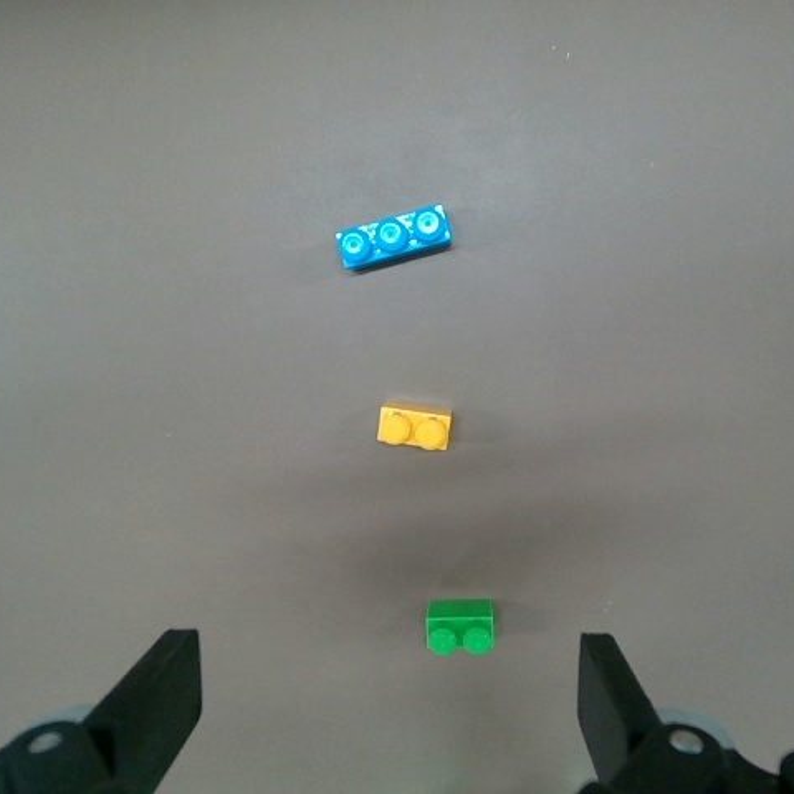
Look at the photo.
### Based on this camera view, which vertical direction (up or down) moves the gripper toward the blue three-stud brick at pixel 416,232?
up

### With the blue three-stud brick at pixel 416,232 as the reference, is the yellow block at pixel 416,425 down or up on screen?
down

### If the camera-carrying gripper advances 500 mm, do the fingertips stop short of the point even with the yellow block at pixel 416,425?
no

